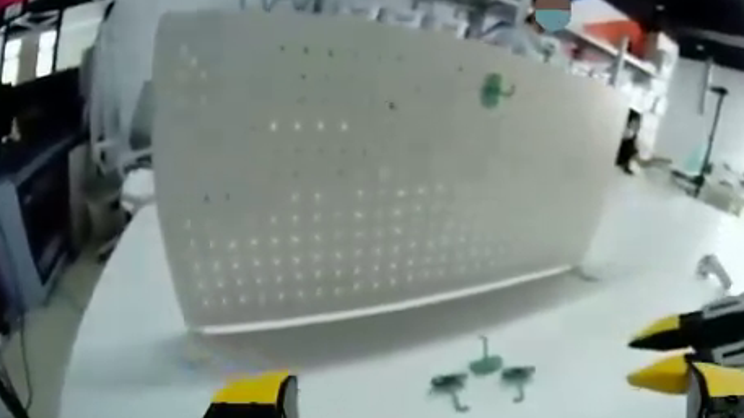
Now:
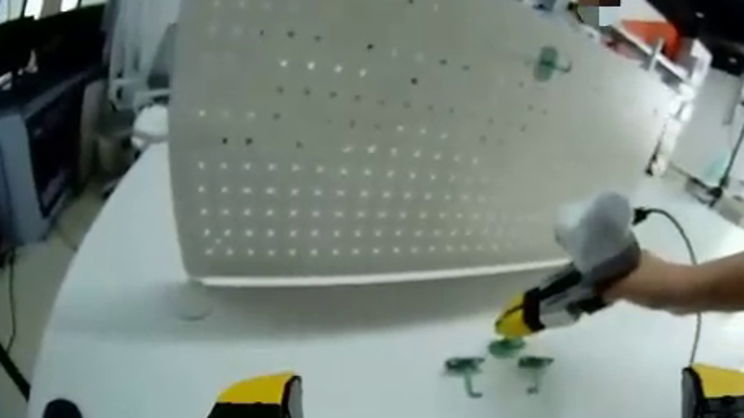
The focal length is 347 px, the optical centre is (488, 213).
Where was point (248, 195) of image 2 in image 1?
[234, 249]
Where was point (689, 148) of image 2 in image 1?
[667, 141]
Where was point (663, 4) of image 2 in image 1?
[623, 2]
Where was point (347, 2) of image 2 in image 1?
[299, 63]
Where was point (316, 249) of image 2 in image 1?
[302, 291]
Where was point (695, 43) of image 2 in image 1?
[660, 36]
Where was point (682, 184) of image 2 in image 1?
[666, 177]
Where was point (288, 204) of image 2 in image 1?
[272, 252]
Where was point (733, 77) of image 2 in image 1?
[701, 64]
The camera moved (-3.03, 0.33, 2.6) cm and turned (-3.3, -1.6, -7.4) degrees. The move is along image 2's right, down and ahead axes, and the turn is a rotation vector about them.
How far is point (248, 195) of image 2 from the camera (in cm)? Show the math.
In image 1: (234, 249)
Lens distortion: too large to triangulate
Estimated depth ≈ 29.0 cm
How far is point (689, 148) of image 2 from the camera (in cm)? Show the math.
In image 1: (667, 141)
Lens distortion: too large to triangulate
Estimated depth ≈ 445.0 cm
